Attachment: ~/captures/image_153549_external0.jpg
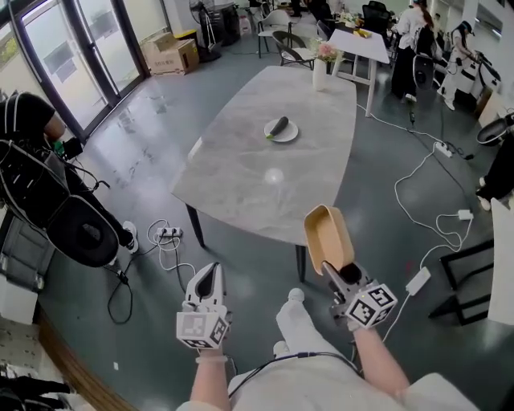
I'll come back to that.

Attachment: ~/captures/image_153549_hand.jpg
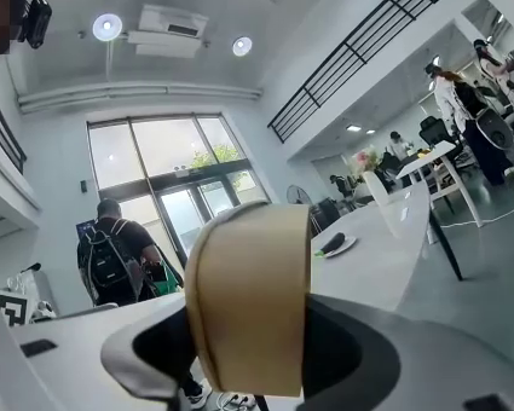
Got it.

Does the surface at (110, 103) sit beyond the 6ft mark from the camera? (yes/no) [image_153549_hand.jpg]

yes

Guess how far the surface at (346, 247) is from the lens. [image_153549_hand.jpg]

1.9ft

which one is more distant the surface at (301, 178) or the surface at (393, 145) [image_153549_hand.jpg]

the surface at (301, 178)

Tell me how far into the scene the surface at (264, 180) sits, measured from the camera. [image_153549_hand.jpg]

14.3ft

